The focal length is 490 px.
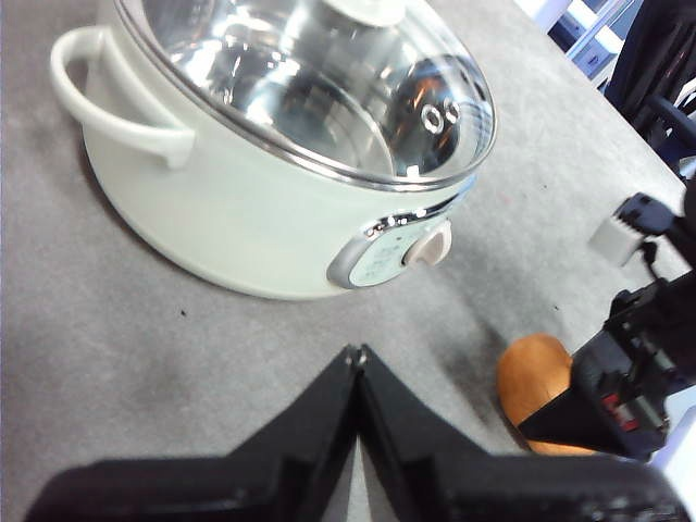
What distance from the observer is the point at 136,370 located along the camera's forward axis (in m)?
0.275

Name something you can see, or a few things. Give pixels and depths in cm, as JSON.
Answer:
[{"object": "potato", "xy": [535, 375], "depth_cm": 35.3}]

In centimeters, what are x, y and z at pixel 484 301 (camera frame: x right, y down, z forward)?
(11.4, 3.6, 43.8)

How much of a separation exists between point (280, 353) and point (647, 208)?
24.0 cm

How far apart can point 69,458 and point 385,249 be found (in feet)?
0.627

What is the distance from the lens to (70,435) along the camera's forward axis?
0.804ft

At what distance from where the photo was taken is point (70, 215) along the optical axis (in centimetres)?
30.7

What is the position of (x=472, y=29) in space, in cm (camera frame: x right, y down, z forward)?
(17.8, -35.5, 75.9)

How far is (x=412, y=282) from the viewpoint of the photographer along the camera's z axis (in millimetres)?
411

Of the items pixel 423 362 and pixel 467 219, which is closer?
pixel 423 362

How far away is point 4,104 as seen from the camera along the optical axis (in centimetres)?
32.8

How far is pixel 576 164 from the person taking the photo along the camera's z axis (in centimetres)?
67.0

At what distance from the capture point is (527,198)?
565mm

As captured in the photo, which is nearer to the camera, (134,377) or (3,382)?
(3,382)

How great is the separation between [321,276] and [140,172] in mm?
112

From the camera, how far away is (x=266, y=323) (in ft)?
1.076

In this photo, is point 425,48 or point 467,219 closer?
point 425,48

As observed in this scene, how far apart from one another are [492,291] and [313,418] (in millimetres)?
383
